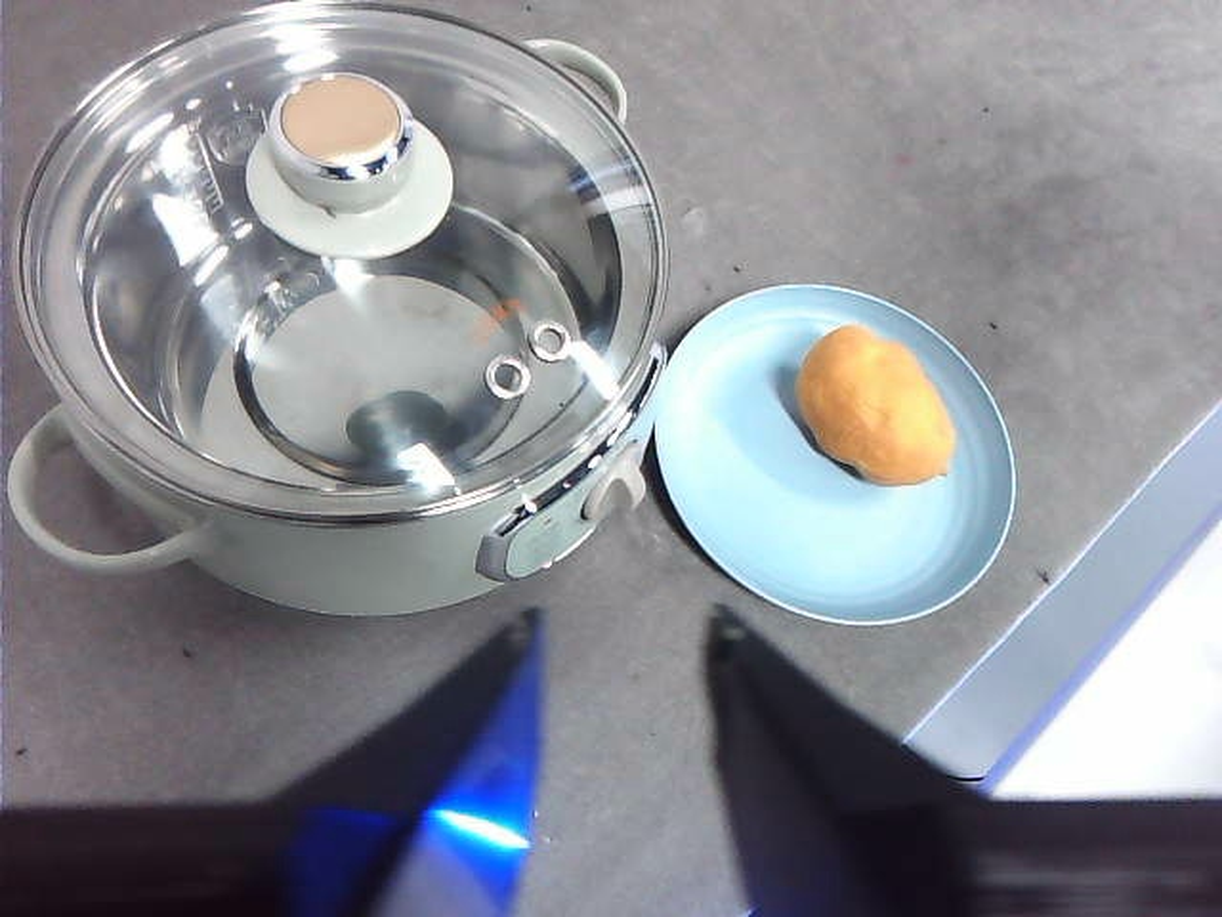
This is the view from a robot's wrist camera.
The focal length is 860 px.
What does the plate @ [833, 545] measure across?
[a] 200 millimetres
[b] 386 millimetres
[a] 200 millimetres
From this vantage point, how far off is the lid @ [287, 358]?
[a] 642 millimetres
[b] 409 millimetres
[b] 409 millimetres
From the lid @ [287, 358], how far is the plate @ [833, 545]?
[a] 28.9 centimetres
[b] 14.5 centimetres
[a] 28.9 centimetres
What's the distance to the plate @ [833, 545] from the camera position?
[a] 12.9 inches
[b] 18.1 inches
[b] 18.1 inches
